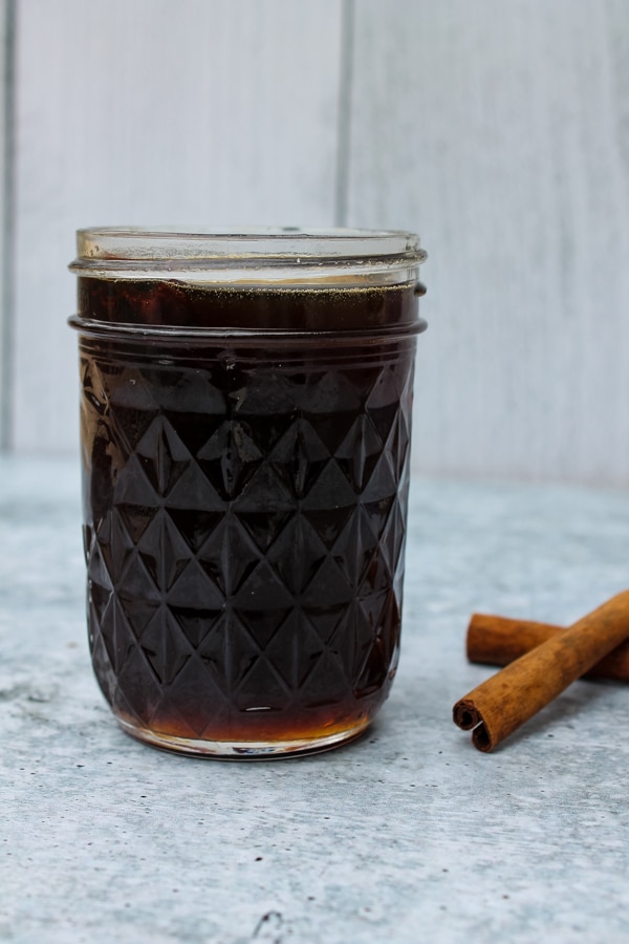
The jar rim seen at <248, 255> and the glass jar seen at <246, 479> are 1.7 inches apart.
In camera coordinates, the glass jar base seen at <242, 747> has a depth of 14.5 inches.
The range from the camera to the jar rim seen at <248, 255> is 13.7 inches.
The distance between the lens and the glass jar seen at <246, 479> is 13.9 inches.
From where the picture was taken, the spot at pixel <256, 463> is about 13.9 inches away.
The distance between the lens and the spot at pixel <248, 659> is 14.3 inches.
The estimated depth of the spot at pixel <143, 322> from the camera is 13.8 inches.
The spot at pixel <339, 786> is at a depth of 14.3 inches.
